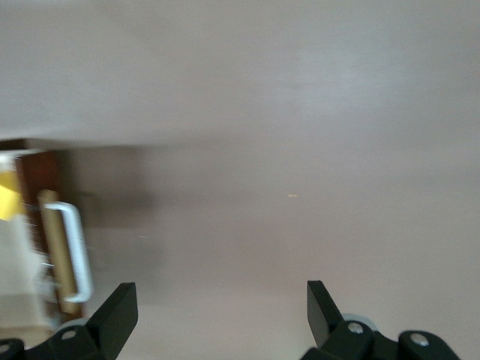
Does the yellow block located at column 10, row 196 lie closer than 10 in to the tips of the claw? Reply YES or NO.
NO.
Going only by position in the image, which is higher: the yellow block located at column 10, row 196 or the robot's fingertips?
The yellow block located at column 10, row 196.
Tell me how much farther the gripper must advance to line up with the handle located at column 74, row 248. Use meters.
0.278 m.
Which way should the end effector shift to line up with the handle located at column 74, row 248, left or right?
Left.
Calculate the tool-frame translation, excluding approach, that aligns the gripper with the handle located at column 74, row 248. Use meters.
0.246 m to the left, 0.077 m down.
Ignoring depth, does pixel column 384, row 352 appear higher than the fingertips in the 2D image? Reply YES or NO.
NO.
